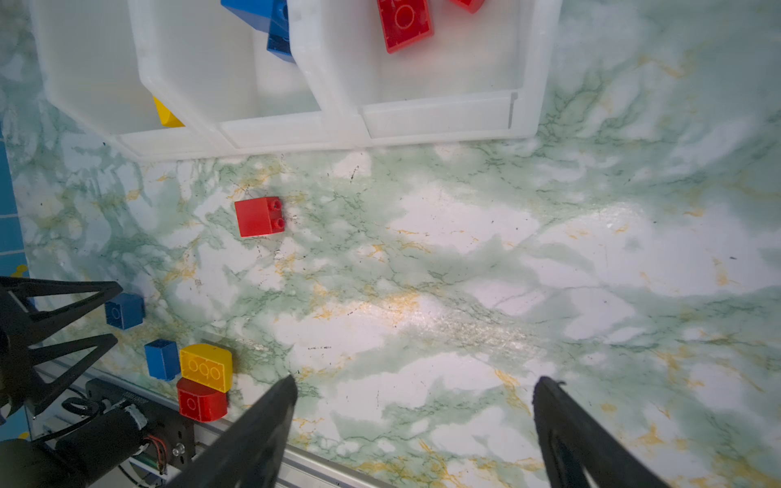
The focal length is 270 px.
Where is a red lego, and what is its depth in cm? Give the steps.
Position in the image: (258, 212)
Edges: (237, 220), (281, 213)
Span in the image = √((281 − 237)² + (220 − 213)²) = 45 px
Real span ≈ 4.2 cm
Distance from the camera = focal length × real span / span in the image = 270 × 4.2 / 45 = 25.2 cm
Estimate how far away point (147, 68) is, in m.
0.177
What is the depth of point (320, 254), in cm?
25.3
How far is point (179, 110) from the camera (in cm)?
19.5
